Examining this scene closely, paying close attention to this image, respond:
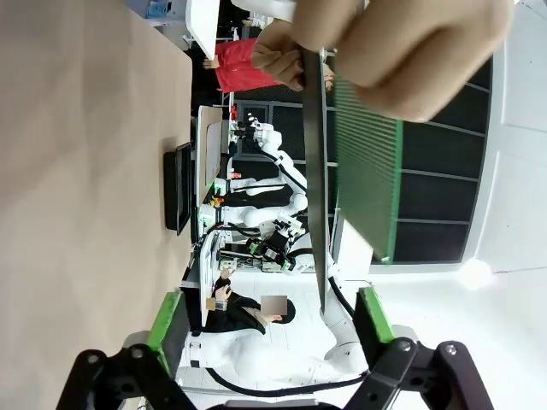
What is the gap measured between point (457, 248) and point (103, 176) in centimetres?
639.1

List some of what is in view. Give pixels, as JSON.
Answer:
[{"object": "PCB", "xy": [367, 162]}]

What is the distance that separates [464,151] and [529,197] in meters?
1.494

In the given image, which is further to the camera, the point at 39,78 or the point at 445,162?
the point at 445,162

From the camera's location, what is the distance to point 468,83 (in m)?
4.268

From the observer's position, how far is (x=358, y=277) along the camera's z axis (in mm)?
5136

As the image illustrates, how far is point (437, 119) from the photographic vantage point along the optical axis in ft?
14.792

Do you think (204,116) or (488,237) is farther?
(488,237)

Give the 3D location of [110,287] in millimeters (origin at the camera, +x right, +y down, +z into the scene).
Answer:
(-209, 100, 353)

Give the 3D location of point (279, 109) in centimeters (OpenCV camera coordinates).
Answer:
(10.3, -146.3, 437.5)

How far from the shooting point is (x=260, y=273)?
5.169 m

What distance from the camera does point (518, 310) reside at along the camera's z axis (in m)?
3.704

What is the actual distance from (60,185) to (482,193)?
6171 millimetres

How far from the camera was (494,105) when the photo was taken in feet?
14.051

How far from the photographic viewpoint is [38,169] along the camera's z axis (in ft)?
0.653

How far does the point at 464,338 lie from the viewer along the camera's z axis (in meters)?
3.503

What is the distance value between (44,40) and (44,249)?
17.6 cm

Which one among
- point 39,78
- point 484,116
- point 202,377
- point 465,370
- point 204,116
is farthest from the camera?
point 484,116
